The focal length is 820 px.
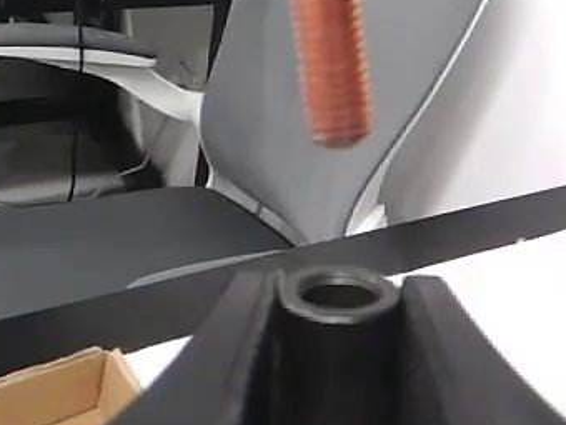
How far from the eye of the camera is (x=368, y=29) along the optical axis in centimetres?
93.1

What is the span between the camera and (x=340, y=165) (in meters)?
0.963

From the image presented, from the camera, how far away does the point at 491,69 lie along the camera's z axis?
0.926m

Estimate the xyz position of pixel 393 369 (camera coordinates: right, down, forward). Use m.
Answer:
(0.014, 0.020, 0.110)

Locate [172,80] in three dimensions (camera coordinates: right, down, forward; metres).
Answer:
(-0.177, -0.210, 1.309)

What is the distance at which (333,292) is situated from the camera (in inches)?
4.59

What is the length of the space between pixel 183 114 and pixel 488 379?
4.066ft

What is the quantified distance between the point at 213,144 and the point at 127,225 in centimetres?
17.3

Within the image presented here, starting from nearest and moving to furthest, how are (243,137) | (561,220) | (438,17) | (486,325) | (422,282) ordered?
(422,282)
(486,325)
(561,220)
(438,17)
(243,137)

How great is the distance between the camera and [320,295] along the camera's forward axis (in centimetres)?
11.6

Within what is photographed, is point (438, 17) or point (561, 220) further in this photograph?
point (438, 17)

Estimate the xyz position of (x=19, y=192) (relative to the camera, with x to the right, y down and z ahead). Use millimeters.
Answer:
(-609, -50, 1957)

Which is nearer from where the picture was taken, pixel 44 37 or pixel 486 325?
pixel 486 325

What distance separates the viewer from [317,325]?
0.347ft

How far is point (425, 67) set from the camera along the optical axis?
855 mm

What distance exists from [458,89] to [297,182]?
234 millimetres

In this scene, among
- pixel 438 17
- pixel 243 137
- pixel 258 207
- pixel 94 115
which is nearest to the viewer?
pixel 438 17

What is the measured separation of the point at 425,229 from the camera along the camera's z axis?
72.2 centimetres

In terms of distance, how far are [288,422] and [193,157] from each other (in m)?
1.700

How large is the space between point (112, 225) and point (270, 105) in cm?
29.6

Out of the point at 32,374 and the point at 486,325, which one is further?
the point at 486,325

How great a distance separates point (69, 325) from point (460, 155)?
0.576 m

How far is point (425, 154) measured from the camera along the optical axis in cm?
106.0
